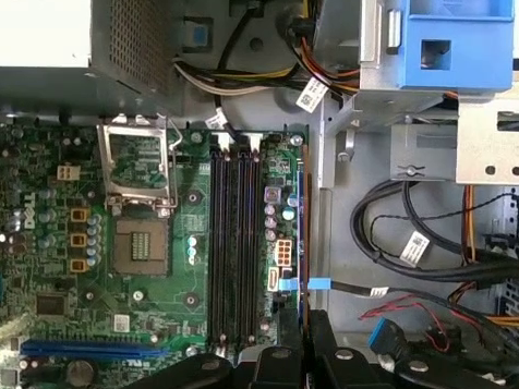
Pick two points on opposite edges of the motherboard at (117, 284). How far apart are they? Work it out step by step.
Physical span ≈ 20.6 cm
Endpoints: (1, 284), (277, 284)
Span in pixels = 277 − 1 = 276 px
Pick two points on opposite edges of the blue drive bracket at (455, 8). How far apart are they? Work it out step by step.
Physical span ≈ 4.0 cm
Endpoints: (400, 8), (513, 8)
Span in pixels = 513 − 400 = 113 px
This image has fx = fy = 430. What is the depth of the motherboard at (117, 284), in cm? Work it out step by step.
Depth = focal length × physical span ÷ span in pixels = 430 × 20.6 ÷ 276 = 32.1 cm
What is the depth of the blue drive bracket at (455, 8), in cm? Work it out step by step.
Depth = focal length × physical span ÷ span in pixels = 430 × 4.0 ÷ 113 = 15.2 cm
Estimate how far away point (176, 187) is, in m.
0.306
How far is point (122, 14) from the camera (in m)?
0.199
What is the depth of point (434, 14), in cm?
15.8
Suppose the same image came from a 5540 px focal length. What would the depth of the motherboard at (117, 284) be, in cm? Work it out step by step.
Depth = focal length × physical span ÷ span in pixels = 5540 × 20.6 ÷ 276 = 413.5 cm
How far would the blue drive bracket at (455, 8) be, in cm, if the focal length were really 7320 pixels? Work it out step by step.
Depth = focal length × physical span ÷ span in pixels = 7320 × 4.0 ÷ 113 = 259.1 cm
